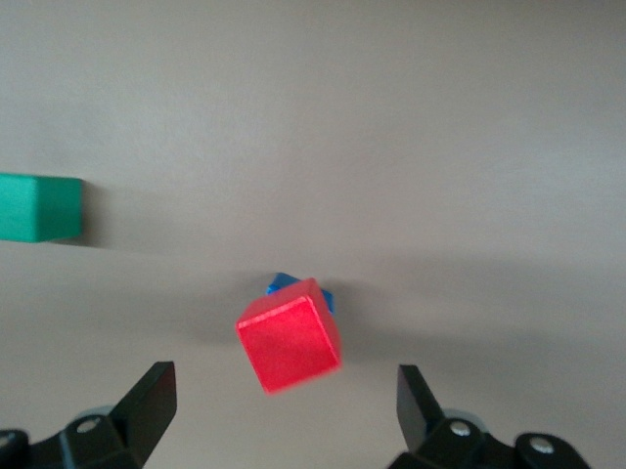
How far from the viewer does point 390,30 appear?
0.947 feet

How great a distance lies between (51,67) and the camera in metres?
0.303

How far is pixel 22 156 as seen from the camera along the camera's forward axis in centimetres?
31.1

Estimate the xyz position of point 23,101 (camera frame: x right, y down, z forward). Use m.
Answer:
(-0.238, -0.110, 0.307)

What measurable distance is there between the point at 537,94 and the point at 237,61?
23.4 cm

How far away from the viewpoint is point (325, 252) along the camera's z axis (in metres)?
0.309

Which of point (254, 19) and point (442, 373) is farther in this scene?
point (442, 373)

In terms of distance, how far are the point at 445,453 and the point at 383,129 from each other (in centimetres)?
24.6

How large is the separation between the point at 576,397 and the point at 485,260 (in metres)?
0.140

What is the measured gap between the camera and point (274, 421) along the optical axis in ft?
1.070

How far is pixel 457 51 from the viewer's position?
28.8 centimetres

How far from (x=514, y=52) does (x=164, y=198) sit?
0.976 ft

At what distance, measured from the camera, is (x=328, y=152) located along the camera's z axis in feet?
0.985

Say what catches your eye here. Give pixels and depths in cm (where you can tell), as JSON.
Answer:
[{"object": "red block", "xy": [290, 345], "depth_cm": 21.4}, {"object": "blue cube", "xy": [281, 284]}]

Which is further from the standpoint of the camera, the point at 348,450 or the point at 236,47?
the point at 348,450

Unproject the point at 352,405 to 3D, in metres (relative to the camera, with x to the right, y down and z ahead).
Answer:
(0.032, 0.145, 0.321)

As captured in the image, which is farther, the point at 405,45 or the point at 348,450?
the point at 348,450

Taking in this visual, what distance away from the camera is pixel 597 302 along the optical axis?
0.993ft
